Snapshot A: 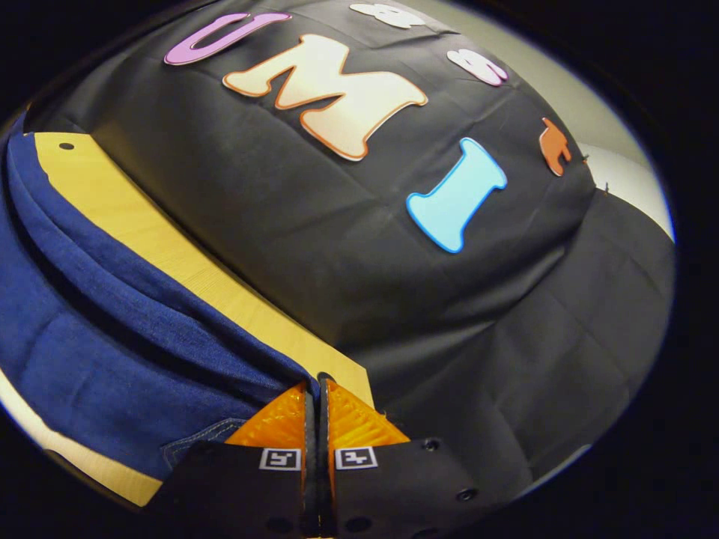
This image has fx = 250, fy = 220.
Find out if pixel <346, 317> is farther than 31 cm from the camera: yes
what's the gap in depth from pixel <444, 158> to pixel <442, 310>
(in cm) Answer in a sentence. The depth offset of pixel <442, 310> relative to pixel <444, 158> is 18.8 cm.
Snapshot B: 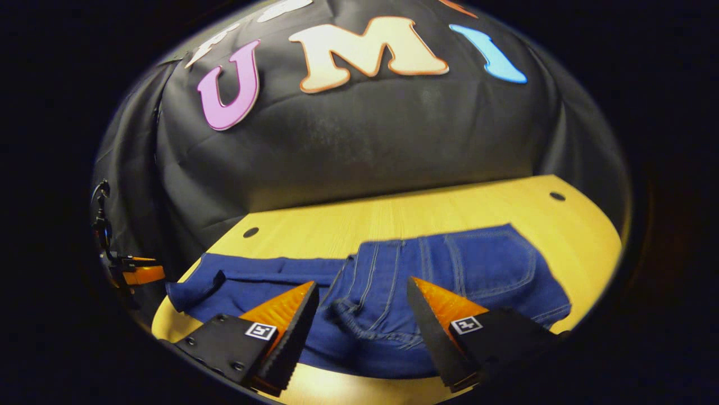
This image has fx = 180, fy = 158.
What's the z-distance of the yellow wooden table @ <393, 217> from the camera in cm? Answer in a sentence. Seen from the camera, the yellow wooden table @ <393, 217> lies at a depth of 40.0 cm.
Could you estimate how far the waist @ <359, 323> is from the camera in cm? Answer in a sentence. Looking through the camera, the waist @ <359, 323> is about 16.0 cm away.
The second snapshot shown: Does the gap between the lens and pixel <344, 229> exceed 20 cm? yes
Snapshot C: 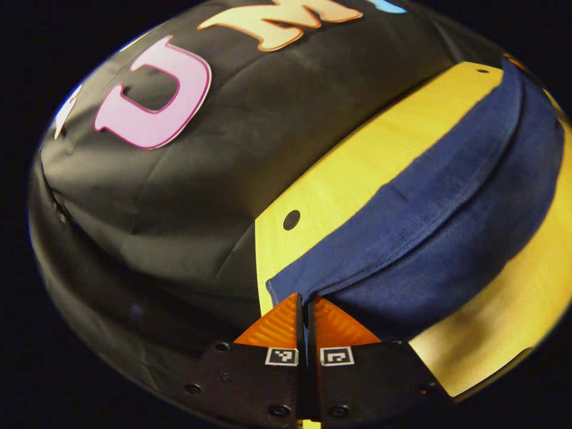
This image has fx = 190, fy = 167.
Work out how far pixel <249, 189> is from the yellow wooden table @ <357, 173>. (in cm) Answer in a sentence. The direct distance between pixel <249, 189> and the yellow wooden table @ <357, 173> works out to 30.5 cm.
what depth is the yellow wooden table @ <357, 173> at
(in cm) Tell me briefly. The depth of the yellow wooden table @ <357, 173> is 38.1 cm.
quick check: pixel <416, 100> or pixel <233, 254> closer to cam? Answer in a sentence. In the comparison between pixel <416, 100> and pixel <233, 254>, the closer to the camera is pixel <416, 100>.
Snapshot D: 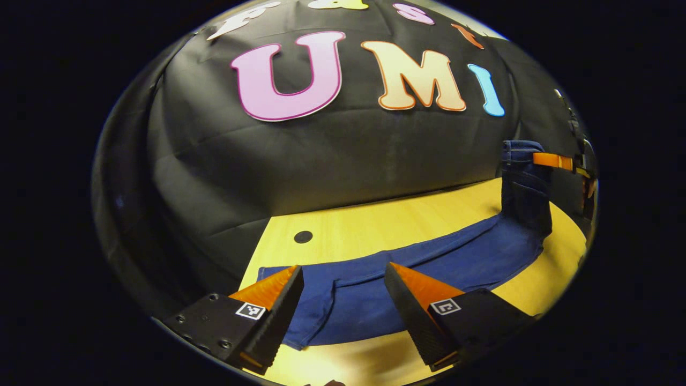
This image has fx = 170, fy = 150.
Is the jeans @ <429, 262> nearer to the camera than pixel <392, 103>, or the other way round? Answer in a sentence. Of pixel <392, 103> and the jeans @ <429, 262>, the lower depth value goes to the jeans @ <429, 262>.
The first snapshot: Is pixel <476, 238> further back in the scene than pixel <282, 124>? yes
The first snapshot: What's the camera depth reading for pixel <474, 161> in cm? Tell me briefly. Pixel <474, 161> sits 39.0 cm from the camera.
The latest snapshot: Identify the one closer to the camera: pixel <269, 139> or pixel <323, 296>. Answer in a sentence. Pixel <269, 139> and pixel <323, 296> differ in depth, and the closer of them is pixel <323, 296>.
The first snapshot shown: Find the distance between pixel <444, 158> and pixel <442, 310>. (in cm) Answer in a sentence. The real-world distance between pixel <444, 158> and pixel <442, 310> is approximately 39.3 cm.
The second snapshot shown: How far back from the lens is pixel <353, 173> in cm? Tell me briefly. The camera's distance to pixel <353, 173> comes out to 44.7 cm.
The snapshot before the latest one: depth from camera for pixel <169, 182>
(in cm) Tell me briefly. The camera depth at pixel <169, 182> is 44.8 cm.
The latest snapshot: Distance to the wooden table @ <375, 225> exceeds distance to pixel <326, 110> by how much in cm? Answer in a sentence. Along the viewing axis, the wooden table @ <375, 225> lies beyond pixel <326, 110> by 9.3 cm.
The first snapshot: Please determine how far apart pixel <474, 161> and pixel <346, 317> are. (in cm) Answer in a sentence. The direct distance between pixel <474, 161> and pixel <346, 317> works out to 47.2 cm.
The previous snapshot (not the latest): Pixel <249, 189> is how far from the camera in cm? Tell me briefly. Along the camera's viewing axis, pixel <249, 189> is 54.2 cm out.
